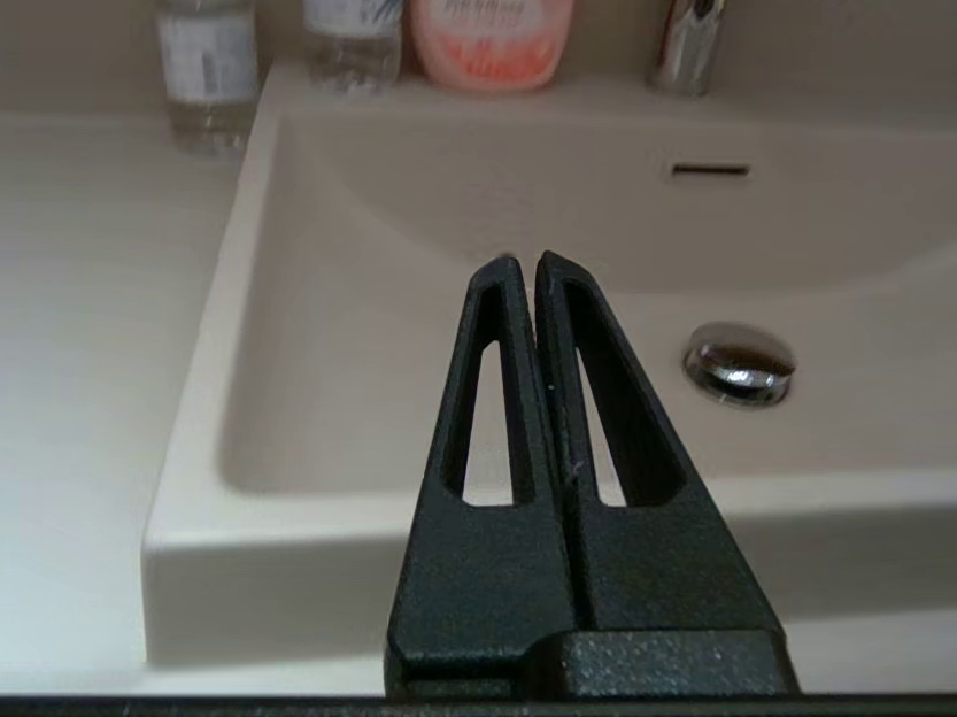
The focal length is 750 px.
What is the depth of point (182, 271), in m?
0.394
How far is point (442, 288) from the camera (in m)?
0.481
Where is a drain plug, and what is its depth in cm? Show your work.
Location: (739, 362)
Endpoints: (686, 347), (789, 382)
Size in pixels = √((789 - 686)² + (382 - 347)²) = 109 px
True size ≈ 6.3 cm
Distance = focal length × true size / size in pixels = 750 × 6.3 / 109 = 43.3 cm
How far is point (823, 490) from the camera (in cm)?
22.2
